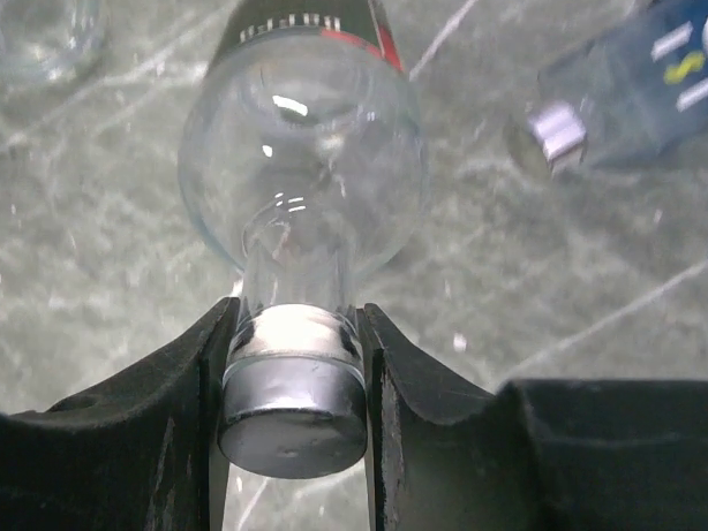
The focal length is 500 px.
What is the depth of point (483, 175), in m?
0.290
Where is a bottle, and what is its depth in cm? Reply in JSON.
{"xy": [698, 53], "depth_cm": 21.1}
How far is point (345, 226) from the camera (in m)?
0.157
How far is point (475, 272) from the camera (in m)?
0.279
